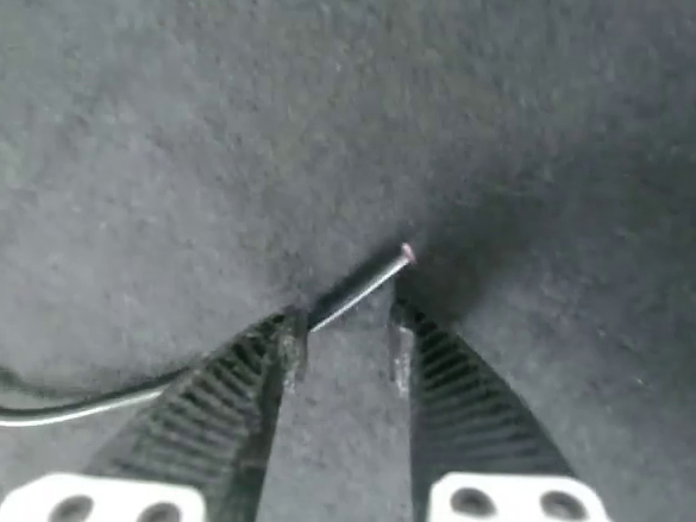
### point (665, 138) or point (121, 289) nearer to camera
point (665, 138)

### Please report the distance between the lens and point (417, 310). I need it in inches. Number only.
5

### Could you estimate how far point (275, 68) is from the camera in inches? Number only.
4

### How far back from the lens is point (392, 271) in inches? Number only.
4

